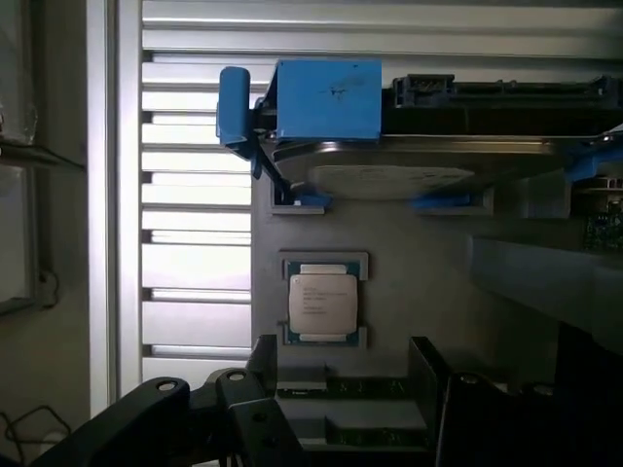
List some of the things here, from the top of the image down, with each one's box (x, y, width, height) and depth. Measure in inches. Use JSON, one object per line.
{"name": "blue drive bracket", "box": [267, 60, 115, 82], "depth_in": 3.7}
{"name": "blue drive bracket", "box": [216, 67, 75, 136], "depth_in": 3.6}
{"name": "blue drive bracket", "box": [566, 140, 57, 42], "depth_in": 4.7}
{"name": "green circuit board", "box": [583, 213, 40, 40], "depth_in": 8.2}
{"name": "green circuit board", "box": [278, 377, 134, 23], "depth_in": 9.4}
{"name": "green circuit board", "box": [326, 426, 101, 23], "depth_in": 9.8}

